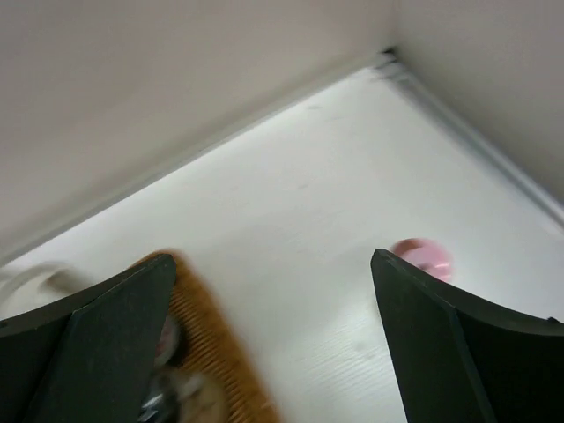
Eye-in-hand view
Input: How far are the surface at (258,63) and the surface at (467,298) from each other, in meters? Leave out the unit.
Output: 0.463
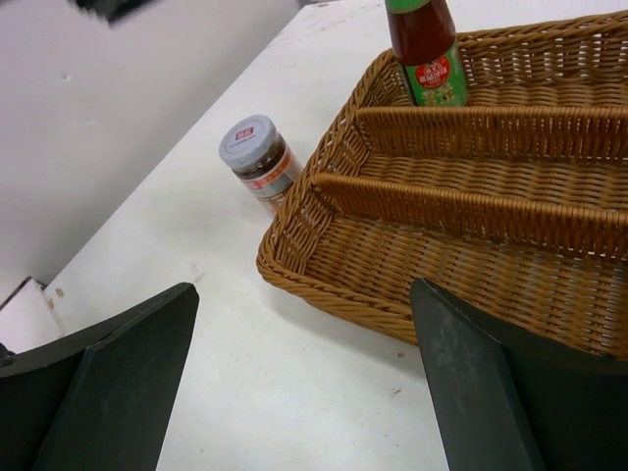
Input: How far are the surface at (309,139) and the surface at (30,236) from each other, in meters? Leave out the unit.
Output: 0.476
